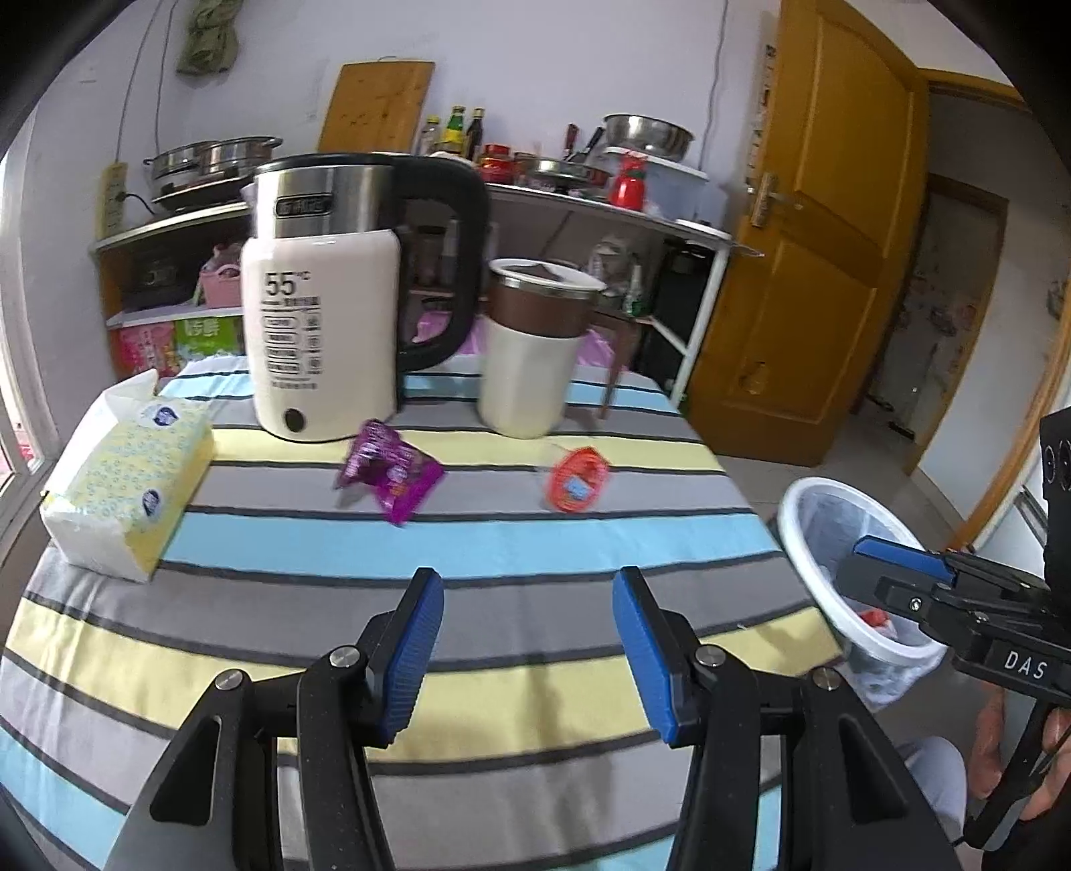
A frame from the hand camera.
Question: Which of the cream-and-brown jug or the white kettle does not have the other one to its left, from the camera's view?
Answer: The white kettle

Question: Where would you grab the white kettle, its left or right side, to pull it out toward the nearest side edge of the image?
Answer: Left

